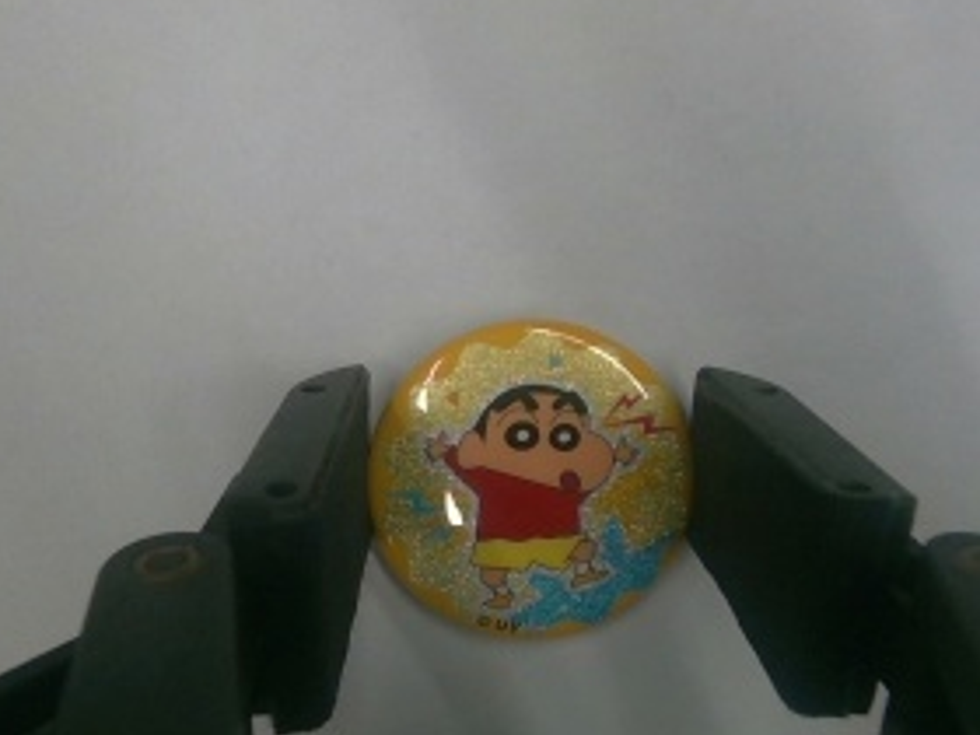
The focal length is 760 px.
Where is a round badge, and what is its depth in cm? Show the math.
Location: (533, 439)
Edges: (530, 323), (530, 635)
Apparent size = 635 − 323 = 312 px
Real size ≈ 4.2 cm
Depth = focal length × real size ÷ apparent size = 760 × 4.2 ÷ 312 = 10.2 cm
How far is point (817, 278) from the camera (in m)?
0.108
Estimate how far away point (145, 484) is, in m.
0.107
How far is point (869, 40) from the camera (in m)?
0.108
